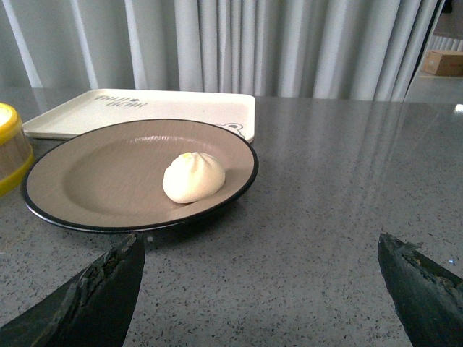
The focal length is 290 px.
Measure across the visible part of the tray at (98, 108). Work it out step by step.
True size ≈ 39.0 cm
Edges: (43, 113), (254, 116)
Apparent size = √((254 - 43)² + (116 - 113)²) = 211 px
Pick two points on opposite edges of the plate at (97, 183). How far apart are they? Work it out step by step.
True size ≈ 21.0 cm
Edges: (22, 186), (257, 165)
Apparent size = √((257 - 22)² + (186 - 165)²) = 236 px
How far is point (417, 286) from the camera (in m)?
0.08
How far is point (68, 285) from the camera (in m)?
0.07
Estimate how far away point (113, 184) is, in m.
0.31
